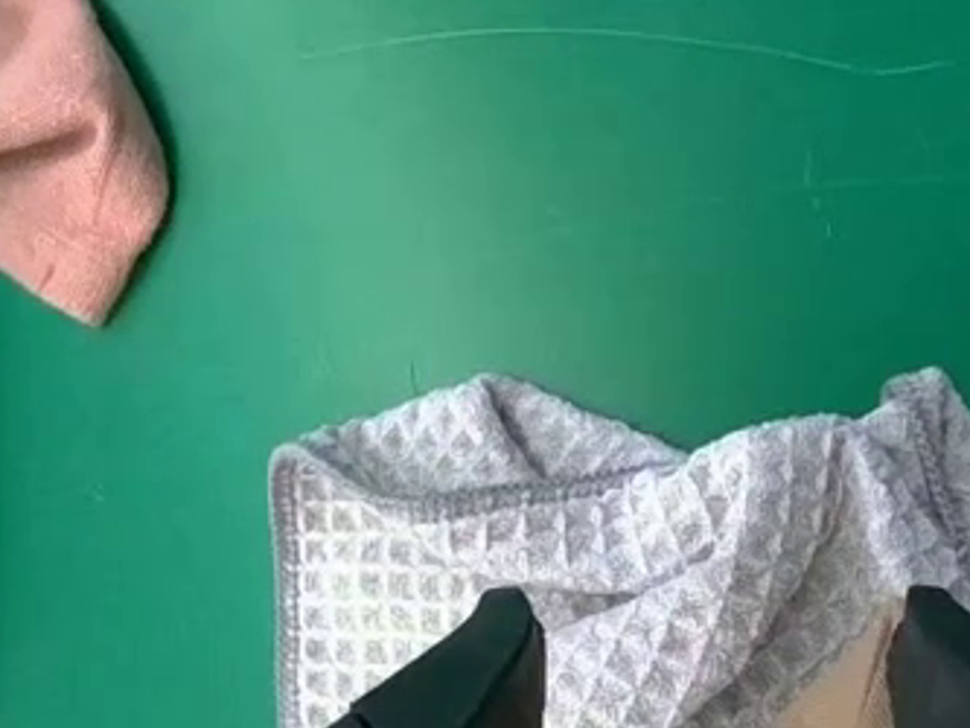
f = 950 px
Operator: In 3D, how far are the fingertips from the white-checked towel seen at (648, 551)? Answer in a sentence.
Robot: From the fingertips, the distance to the white-checked towel seen at (648, 551) comes to 2.6 in.
